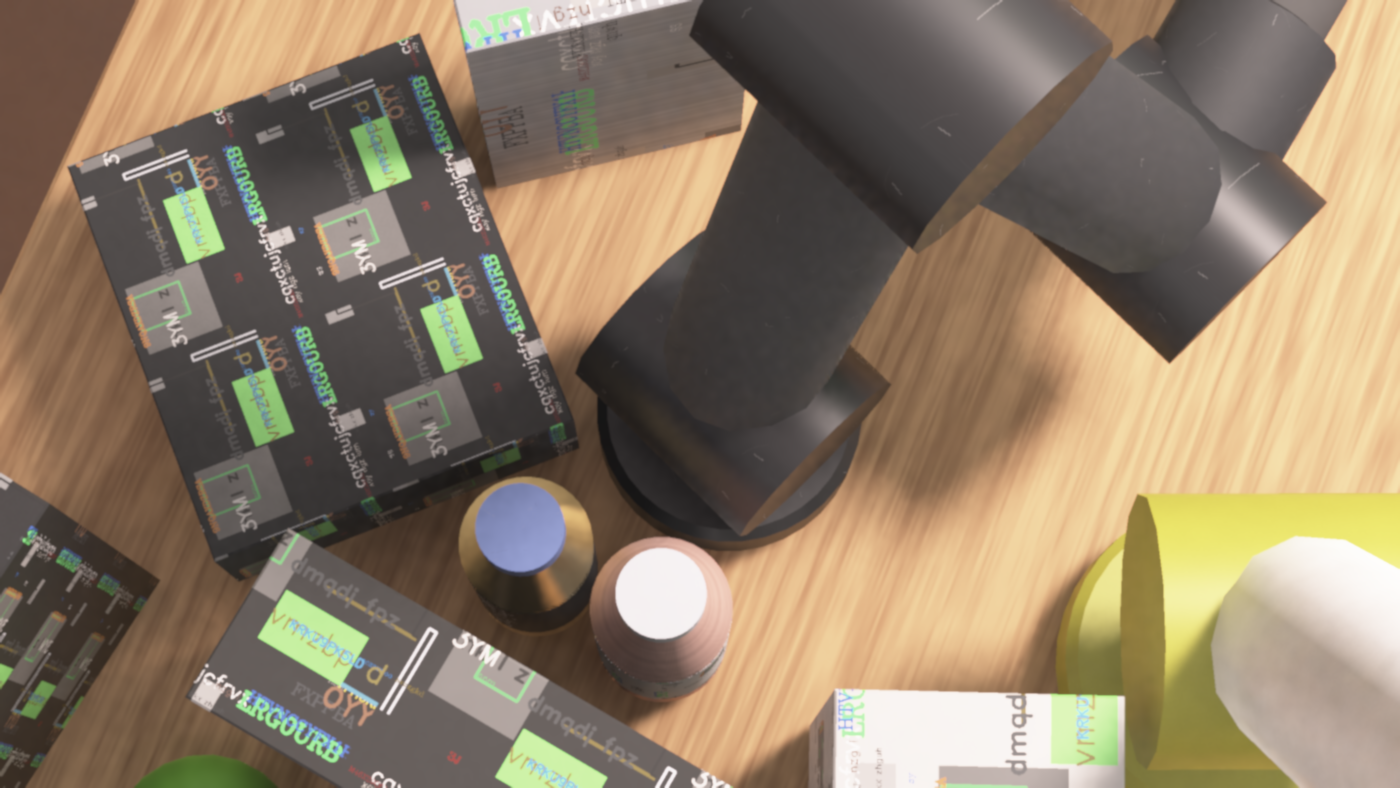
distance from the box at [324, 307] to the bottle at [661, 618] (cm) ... 19
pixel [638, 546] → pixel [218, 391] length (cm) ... 17
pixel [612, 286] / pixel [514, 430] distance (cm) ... 10
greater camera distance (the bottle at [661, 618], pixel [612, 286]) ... pixel [612, 286]
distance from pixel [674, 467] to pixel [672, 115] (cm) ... 15
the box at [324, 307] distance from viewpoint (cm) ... 104
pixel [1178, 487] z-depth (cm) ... 110
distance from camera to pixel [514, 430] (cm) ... 104
